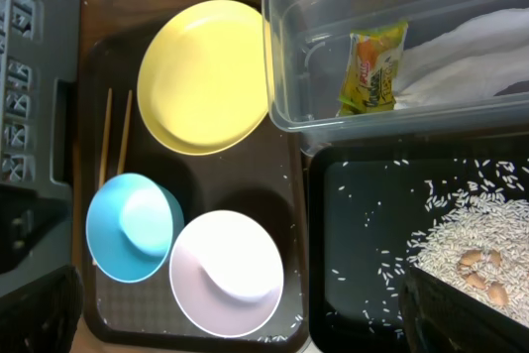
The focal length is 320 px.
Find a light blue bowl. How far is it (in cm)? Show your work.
Pixel: (135, 221)
Edge pixels: (105, 273), (154, 183)
Span in the image = √((154 - 105)² + (273 - 183)²) = 102 px
Actual span ≈ 11.7 cm
Depth = focal length · actual span / span in the image = 320 · 11.7 / 102 = 36.7 cm
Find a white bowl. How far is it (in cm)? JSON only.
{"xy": [225, 262], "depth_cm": 35.5}
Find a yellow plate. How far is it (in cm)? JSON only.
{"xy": [201, 87], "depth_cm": 39.0}
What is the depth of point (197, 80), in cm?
39.2
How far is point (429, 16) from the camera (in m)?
0.305
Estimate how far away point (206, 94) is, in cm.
38.6
